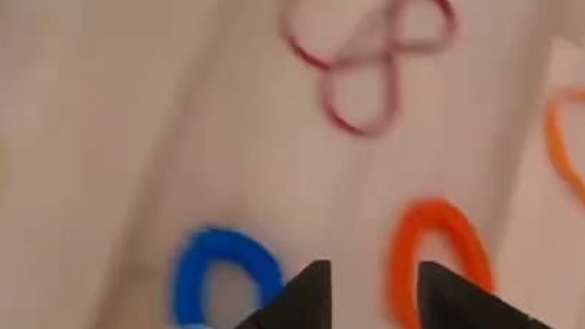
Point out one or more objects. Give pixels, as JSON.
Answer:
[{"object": "orange band", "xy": [404, 261]}]

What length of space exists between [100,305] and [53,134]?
0.061 metres

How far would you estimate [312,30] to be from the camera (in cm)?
18.6

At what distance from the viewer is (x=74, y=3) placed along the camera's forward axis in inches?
6.89

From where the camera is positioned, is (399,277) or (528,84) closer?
(399,277)

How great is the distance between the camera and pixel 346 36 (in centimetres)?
18.7

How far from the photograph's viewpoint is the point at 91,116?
0.170 meters

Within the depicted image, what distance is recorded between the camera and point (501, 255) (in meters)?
0.182

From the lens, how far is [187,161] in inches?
6.75

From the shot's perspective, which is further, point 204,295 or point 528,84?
point 528,84

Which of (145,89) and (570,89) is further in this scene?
(570,89)

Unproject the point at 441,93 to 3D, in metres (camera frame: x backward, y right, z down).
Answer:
(-0.189, 0.062, -0.029)

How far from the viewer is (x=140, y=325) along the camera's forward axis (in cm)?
16.0

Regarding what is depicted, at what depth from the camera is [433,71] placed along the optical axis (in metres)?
0.190

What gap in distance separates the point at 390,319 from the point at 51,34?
0.524 ft

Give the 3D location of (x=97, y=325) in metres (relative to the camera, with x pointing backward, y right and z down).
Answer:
(-0.159, -0.066, 0.055)

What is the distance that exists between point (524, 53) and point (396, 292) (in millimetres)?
119

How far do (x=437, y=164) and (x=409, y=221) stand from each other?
2.7 centimetres
